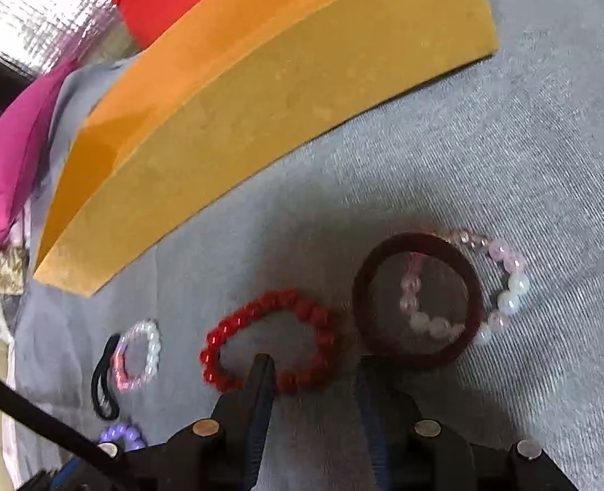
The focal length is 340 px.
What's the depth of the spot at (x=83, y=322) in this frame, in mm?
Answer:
272 millimetres.
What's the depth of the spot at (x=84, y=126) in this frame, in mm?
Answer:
320 millimetres.
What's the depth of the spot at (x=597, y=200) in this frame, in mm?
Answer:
91 millimetres.
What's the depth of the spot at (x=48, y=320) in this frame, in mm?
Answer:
350 millimetres.
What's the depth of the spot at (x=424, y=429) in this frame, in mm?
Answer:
72 millimetres.
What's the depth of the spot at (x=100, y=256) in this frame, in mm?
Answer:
221 millimetres.
